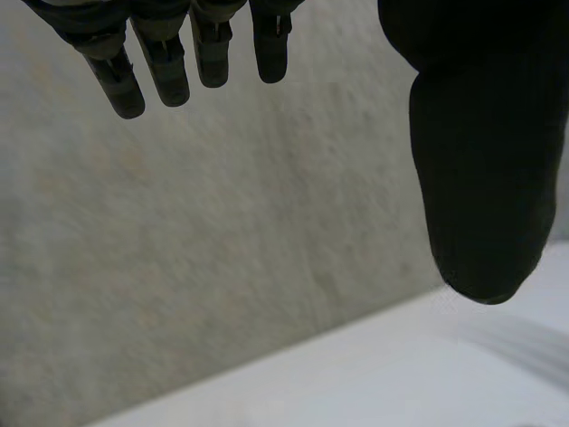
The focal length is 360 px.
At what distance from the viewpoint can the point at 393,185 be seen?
2.428ft

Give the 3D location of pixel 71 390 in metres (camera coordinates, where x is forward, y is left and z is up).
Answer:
(0.598, 0.364, -0.302)

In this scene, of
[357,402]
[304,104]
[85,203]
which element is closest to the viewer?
[357,402]

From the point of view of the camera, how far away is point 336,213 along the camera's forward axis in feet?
2.33

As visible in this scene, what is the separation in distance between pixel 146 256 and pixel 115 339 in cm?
15.4

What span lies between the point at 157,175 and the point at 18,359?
0.38 m

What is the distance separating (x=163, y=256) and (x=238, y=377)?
25.7 cm

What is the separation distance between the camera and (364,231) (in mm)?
727

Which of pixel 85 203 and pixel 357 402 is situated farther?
pixel 85 203

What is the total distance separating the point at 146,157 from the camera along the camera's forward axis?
0.61m

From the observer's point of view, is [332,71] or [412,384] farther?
[332,71]

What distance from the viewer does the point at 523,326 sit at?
1.870ft

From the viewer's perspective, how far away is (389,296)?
749mm

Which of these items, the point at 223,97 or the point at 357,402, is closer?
the point at 357,402

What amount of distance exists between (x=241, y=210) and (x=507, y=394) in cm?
48.5

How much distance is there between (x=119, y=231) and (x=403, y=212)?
552 mm

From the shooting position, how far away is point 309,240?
69.7 centimetres

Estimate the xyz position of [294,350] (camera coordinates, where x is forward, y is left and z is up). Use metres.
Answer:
(0.680, -0.019, -0.264)

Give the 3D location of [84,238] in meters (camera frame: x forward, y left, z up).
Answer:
(0.592, 0.335, -0.042)

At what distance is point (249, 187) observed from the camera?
661 millimetres

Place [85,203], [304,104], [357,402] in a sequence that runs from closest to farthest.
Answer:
1. [357,402]
2. [85,203]
3. [304,104]

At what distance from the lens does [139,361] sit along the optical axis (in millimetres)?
624

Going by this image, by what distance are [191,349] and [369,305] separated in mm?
364
